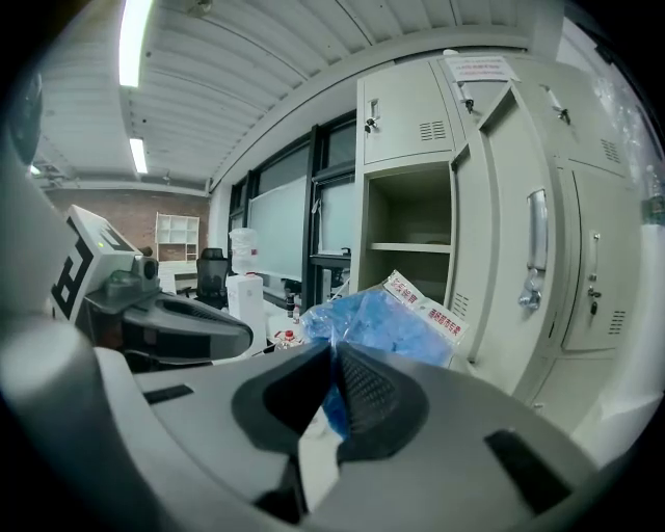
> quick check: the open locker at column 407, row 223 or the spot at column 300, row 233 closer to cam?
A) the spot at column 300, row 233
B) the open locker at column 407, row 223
B) the open locker at column 407, row 223
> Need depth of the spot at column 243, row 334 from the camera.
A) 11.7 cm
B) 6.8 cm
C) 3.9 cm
A) 11.7 cm
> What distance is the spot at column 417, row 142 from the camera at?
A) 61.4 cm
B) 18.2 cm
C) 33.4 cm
C) 33.4 cm
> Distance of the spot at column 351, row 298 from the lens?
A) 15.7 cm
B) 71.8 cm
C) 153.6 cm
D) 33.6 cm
A) 15.7 cm
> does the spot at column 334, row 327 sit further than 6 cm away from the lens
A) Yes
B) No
A) Yes
